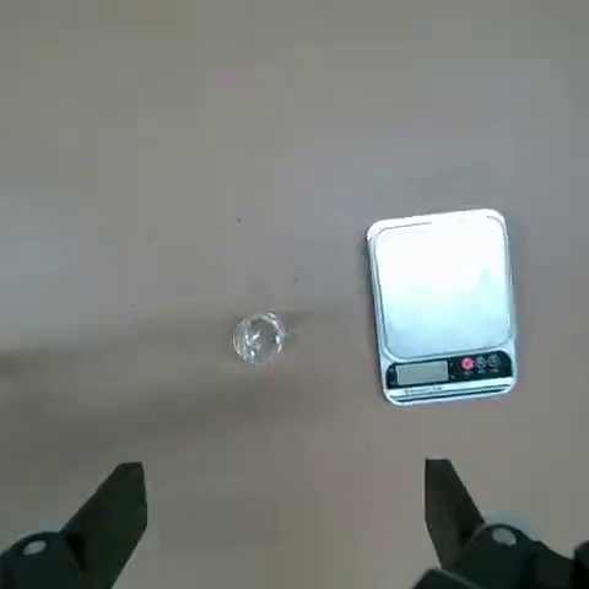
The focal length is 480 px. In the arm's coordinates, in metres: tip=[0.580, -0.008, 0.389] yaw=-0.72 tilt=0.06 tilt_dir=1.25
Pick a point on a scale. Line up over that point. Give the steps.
Scale: at (441, 266)
Where the gripper would land: (316, 323)
Gap right in the picture ≈ 0.130 m
Gap up in the picture ≈ 0.064 m
Picture right, in the arm's axes = (cos(yaw), sin(yaw)) = (cos(-0.72), sin(-0.72)) = (0.752, -0.659)
Picture up, in the arm's axes = (-sin(yaw), cos(yaw)) = (0.659, 0.752)
Move = gap right × picture right + gap up × picture up = 0.130 × (0.752, -0.659) + 0.064 × (0.659, 0.752) = (0.140, -0.038) m
Goal = tip + move = (0.580, -0.008) + (0.140, -0.038) = (0.720, -0.046) m
Distance to move = √(0.140² + (-0.038)²) = 0.145 m
Already lined up (within 0.02 m)? 0.145 ≥ 0.02, so no
